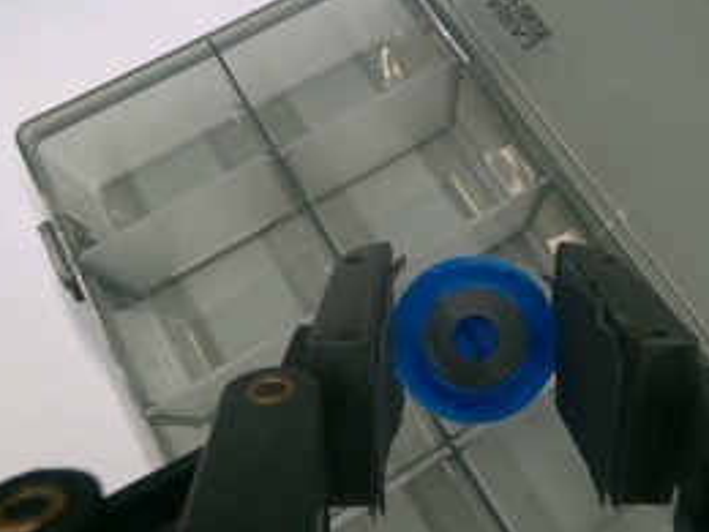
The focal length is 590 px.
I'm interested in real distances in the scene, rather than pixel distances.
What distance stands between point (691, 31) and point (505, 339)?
193 millimetres

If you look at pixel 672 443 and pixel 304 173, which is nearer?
pixel 672 443

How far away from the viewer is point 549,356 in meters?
0.093

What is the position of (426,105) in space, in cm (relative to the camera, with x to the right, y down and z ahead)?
(2.4, -5.4, 19.5)

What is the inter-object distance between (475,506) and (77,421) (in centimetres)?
13.1

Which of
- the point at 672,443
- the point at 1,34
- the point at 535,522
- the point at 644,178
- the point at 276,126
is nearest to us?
the point at 672,443

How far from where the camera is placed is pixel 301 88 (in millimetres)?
231

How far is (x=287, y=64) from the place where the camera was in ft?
0.708

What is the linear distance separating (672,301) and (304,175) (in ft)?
0.423

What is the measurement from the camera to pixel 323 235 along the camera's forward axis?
0.212 m

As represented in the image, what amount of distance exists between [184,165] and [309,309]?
0.074 m

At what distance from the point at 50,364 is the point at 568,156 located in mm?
192

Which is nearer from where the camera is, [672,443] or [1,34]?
[672,443]

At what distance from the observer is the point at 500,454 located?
18.6 centimetres

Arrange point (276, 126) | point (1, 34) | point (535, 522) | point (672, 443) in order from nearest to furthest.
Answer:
point (672, 443) < point (535, 522) < point (276, 126) < point (1, 34)

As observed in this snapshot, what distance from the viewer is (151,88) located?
195mm

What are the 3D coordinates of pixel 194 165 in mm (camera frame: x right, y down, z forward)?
(-58, -37, 226)

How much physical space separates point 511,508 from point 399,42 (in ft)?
0.568

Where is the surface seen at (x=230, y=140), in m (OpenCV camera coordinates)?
(-0.045, -0.047, 0.227)

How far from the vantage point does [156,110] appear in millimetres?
205

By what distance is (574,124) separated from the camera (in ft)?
0.682

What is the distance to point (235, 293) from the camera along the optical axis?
0.690 ft

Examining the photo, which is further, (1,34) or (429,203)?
(1,34)
